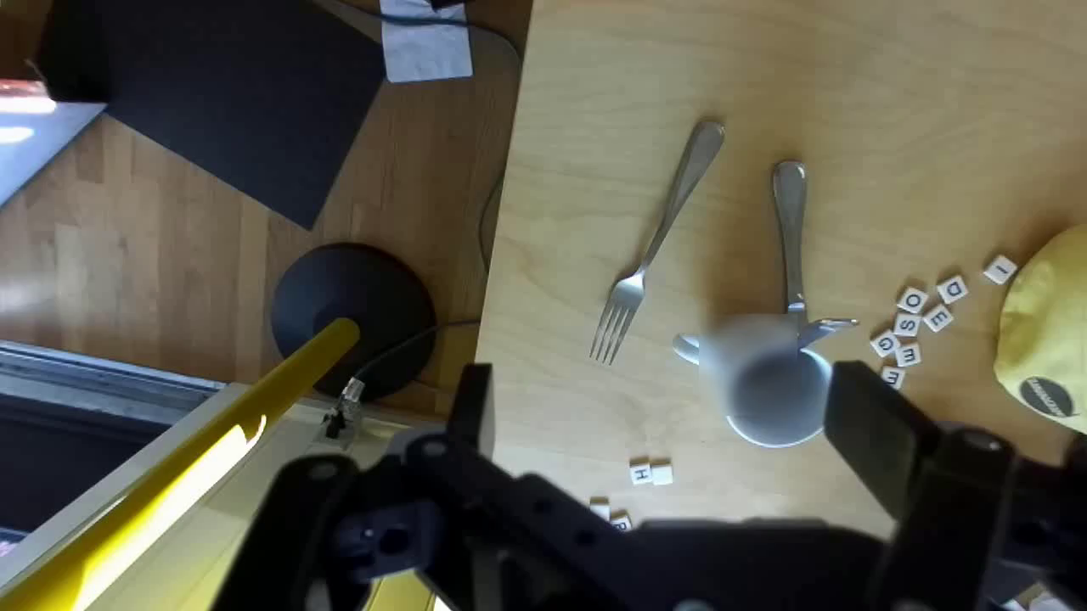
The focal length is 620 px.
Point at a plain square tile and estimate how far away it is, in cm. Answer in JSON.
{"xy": [953, 289], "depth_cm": 51.0}
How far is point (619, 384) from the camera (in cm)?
55.6
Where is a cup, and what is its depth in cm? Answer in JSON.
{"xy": [768, 378], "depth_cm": 46.6}
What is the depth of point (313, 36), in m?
1.203
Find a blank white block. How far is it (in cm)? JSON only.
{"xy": [1002, 268], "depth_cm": 50.2}
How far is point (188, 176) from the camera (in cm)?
131.0
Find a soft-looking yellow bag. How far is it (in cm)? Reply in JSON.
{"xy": [1039, 366], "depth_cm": 49.8}
